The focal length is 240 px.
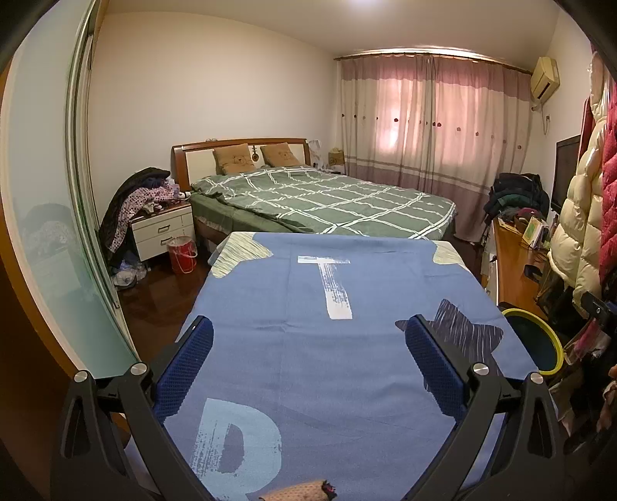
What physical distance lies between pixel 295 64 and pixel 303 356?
356.9 cm

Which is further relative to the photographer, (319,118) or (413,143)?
(319,118)

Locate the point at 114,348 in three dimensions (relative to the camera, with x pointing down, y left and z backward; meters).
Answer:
(0.347, 0.701, -0.604)

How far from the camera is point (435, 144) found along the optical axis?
2.559 metres

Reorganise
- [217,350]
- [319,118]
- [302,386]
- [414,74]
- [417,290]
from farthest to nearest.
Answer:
[319,118]
[414,74]
[417,290]
[217,350]
[302,386]

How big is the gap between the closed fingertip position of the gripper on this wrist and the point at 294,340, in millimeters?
219

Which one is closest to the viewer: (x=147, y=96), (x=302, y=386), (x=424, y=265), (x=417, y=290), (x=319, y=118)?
(x=302, y=386)

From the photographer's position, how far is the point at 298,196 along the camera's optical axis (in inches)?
72.86

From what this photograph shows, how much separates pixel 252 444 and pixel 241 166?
2.502m

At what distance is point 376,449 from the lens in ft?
0.588

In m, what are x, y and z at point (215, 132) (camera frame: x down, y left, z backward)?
(-1.324, 0.983, -2.199)

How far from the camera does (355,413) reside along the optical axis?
0.224m

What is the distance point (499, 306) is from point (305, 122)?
3272 millimetres

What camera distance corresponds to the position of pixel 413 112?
8.482ft

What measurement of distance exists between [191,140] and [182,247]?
1.166m

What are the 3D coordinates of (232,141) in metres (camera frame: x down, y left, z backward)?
(-1.263, 0.821, -2.359)

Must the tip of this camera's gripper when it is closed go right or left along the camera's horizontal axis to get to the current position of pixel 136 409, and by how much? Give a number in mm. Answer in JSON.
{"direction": "left", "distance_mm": 48}

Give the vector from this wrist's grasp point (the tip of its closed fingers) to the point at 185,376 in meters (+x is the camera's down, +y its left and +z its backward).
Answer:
(0.015, 0.048, 0.053)

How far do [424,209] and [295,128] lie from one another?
2182 millimetres

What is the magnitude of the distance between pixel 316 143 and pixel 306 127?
30.4cm

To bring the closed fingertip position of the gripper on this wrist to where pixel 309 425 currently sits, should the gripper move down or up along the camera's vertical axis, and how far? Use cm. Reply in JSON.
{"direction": "down", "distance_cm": 15.4}

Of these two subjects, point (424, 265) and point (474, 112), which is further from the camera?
point (474, 112)

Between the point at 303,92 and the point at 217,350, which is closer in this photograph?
the point at 217,350

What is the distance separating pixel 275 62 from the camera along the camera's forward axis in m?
2.313

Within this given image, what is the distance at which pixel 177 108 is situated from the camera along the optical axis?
5.841 ft

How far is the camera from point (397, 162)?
3.025m

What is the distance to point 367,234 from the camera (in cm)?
115.0
